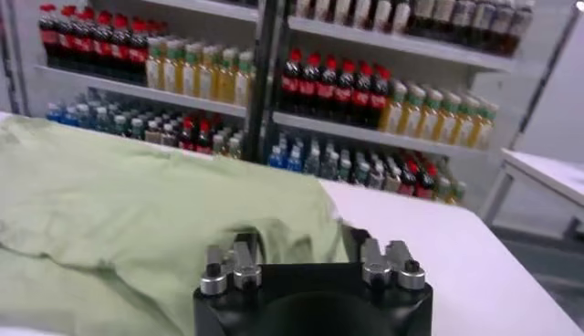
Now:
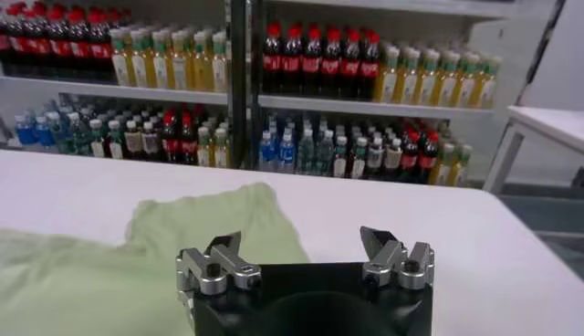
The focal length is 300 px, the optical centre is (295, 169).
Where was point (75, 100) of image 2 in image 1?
[103, 96]
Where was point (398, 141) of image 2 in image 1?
[398, 171]
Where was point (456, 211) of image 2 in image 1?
[441, 222]
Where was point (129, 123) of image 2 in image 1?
[150, 123]
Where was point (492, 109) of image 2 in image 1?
[487, 150]
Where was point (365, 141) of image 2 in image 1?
[367, 166]
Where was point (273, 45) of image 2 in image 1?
[293, 69]
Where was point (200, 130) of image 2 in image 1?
[215, 137]
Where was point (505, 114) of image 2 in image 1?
[499, 156]
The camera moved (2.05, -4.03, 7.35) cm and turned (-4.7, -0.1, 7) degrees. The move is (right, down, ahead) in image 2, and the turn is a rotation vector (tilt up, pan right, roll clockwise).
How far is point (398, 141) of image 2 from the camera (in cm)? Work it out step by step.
Match in image 1: (398, 171)
Lens distortion: small
Without the rotation = (398, 171) rotated by (4.7, 0.1, -7) degrees = (397, 134)
Disparity in y = 134 − 141 = -7 px, too small to triangulate
Depth ≈ 118.7 cm
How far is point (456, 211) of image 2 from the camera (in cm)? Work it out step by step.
Match in image 1: (441, 222)
Lens distortion: small
Without the rotation = (441, 222) rotated by (4.7, 0.1, -7) degrees = (444, 179)
Disparity in y = 179 − 211 = -32 px
Pixels from centre = 179 − 169 = 10 px
Depth = (focal length × move down − pixels from centre × move ahead) / disparity = (300 × (-4.03) − 10 × 7.35) / (-32) = (-1209 − 73.5) / (-32) = -1282.5 / (-32) = 40.1 cm
